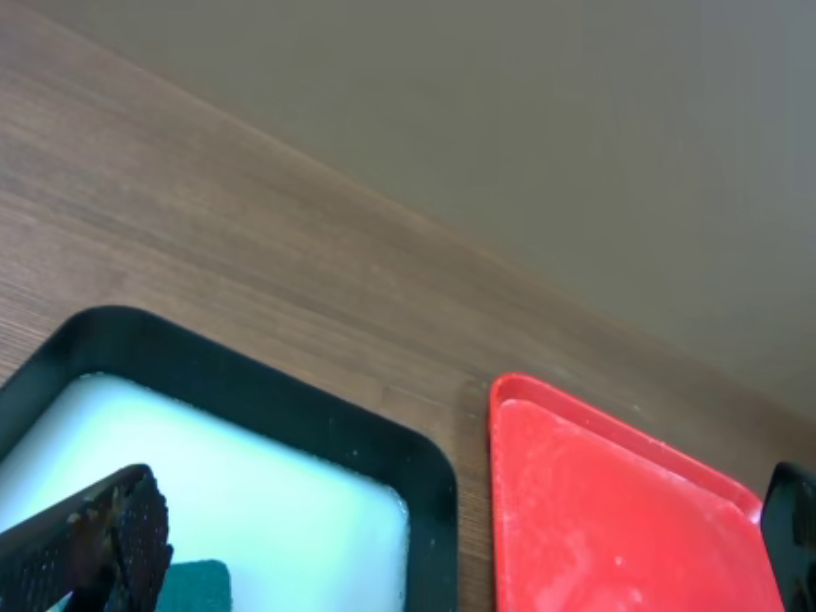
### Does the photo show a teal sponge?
yes

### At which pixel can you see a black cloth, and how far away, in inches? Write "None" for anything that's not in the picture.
None

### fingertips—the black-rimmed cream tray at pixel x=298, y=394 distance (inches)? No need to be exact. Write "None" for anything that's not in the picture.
8 inches

